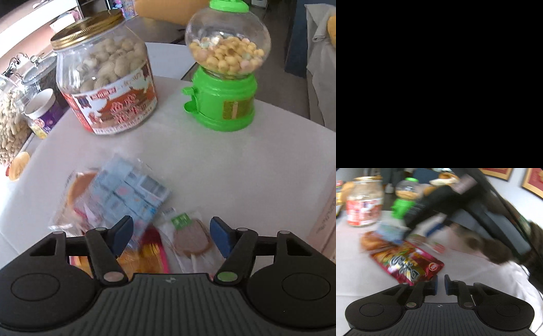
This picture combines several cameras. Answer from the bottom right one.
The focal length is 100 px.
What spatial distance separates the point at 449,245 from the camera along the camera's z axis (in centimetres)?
27.2

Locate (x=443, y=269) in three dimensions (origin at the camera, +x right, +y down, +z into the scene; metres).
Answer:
(0.007, 0.033, 0.193)

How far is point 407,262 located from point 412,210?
0.272 feet

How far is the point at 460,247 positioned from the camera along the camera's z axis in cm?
27.2

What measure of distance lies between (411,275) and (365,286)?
0.078 m

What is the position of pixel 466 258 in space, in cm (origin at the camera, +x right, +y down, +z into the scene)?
(7.1, 1.5, 25.3)

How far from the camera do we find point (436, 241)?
0.264 m

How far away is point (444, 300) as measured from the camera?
141 mm

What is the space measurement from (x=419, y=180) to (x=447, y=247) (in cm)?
140.8

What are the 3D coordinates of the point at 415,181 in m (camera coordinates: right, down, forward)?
(-0.082, -0.241, 0.250)

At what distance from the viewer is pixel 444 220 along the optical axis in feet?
0.660

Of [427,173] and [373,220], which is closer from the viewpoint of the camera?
[373,220]

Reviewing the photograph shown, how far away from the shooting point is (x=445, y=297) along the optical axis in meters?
0.145

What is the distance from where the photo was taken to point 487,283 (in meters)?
0.205

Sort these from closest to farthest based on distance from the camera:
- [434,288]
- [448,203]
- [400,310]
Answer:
[400,310] < [434,288] < [448,203]

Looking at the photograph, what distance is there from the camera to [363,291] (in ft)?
0.324

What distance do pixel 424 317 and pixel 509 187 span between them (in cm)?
156.4

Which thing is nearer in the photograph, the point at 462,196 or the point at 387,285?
the point at 462,196

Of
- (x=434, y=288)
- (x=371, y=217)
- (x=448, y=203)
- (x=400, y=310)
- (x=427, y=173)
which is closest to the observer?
(x=400, y=310)

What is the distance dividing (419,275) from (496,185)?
162.6cm

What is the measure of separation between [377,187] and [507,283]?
471mm

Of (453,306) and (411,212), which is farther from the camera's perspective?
(411,212)

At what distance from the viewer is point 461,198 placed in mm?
101
